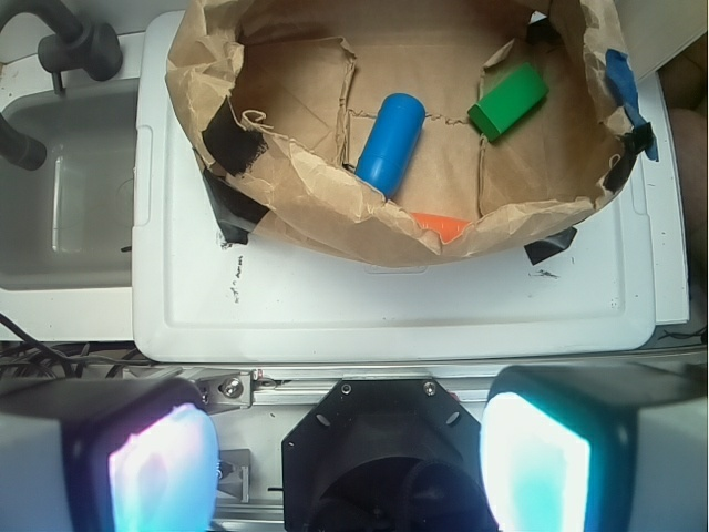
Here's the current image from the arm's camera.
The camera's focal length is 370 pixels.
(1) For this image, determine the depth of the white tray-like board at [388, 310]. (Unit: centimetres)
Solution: 27.3 centimetres.
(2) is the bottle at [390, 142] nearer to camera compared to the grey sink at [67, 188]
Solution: Yes.
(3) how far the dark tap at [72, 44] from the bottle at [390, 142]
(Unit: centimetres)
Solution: 26.9 centimetres.
